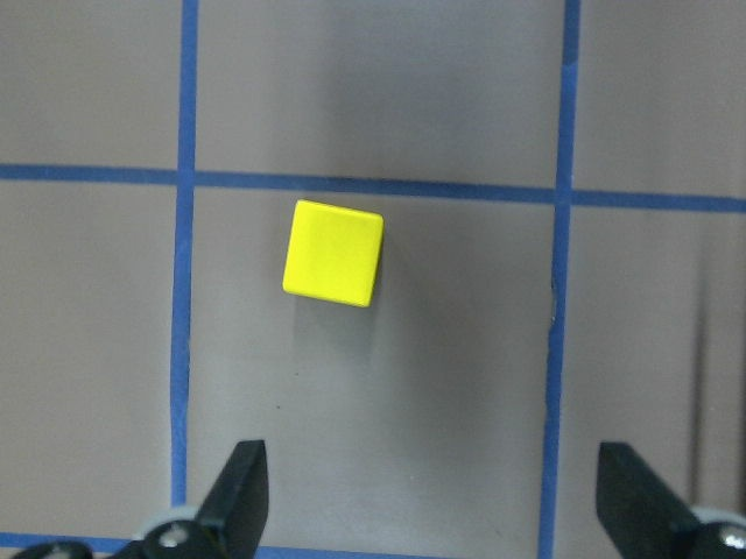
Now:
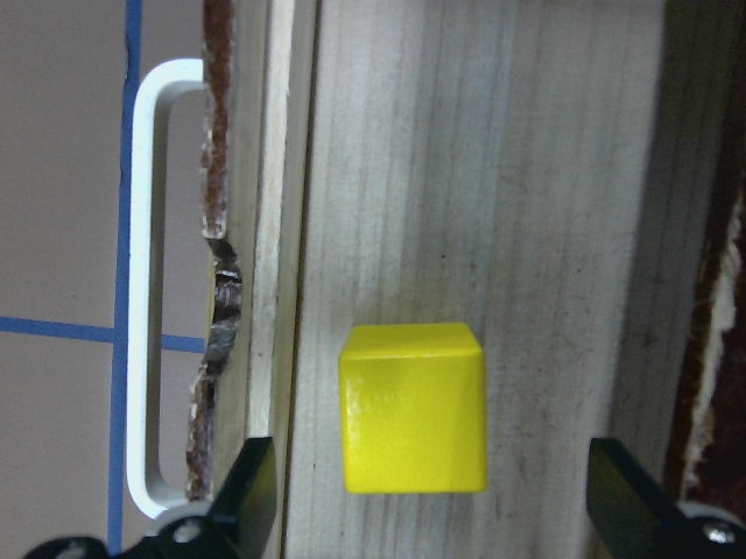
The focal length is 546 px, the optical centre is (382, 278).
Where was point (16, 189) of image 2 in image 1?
[441, 426]
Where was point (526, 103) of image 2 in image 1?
out of view
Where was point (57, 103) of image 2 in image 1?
[485, 345]
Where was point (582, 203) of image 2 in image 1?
out of view
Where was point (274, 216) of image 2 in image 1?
out of view
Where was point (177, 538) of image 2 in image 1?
on the gripper
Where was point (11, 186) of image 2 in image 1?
[435, 424]
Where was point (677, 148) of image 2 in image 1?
out of view
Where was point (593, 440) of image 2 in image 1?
on the gripper
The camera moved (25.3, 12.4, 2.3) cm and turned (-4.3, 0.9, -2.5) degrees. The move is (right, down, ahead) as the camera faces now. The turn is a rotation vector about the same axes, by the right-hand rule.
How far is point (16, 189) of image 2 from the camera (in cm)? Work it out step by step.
Same point in image 1: (441, 426)
Lens distortion: small
Corrected for the turn = (441, 426) rotated by (4.3, -0.9, 2.5) degrees = (426, 385)
Shift in x = 426 − 16 = 410 px
Pixels from centre = 426 − 382 = 44 px
Depth = (focal length × move right − pixels from centre × move ahead) ÷ shift = (546 × 25.3 − 44 × 2.3) ÷ 410 = (13813.8 − 101.2) ÷ 410 = 13712.6 ÷ 410 = 33.4 cm
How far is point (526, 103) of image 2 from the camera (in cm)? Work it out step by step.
Same point in image 1: out of view, so can't triangulate
Estimated depth ≈ 20.1 cm
